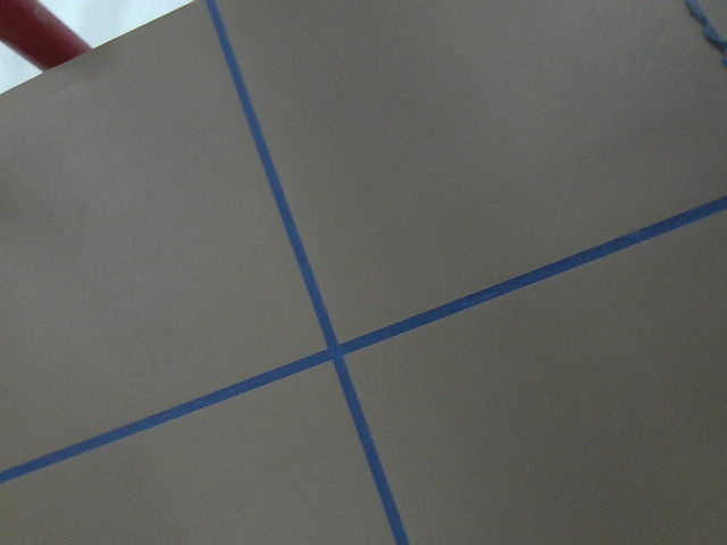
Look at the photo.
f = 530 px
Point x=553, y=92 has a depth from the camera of 18.4 inches.
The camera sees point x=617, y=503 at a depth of 15.8 inches.
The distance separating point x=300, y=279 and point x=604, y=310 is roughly 10.1 inches.
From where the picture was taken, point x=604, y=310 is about 16.8 inches away.
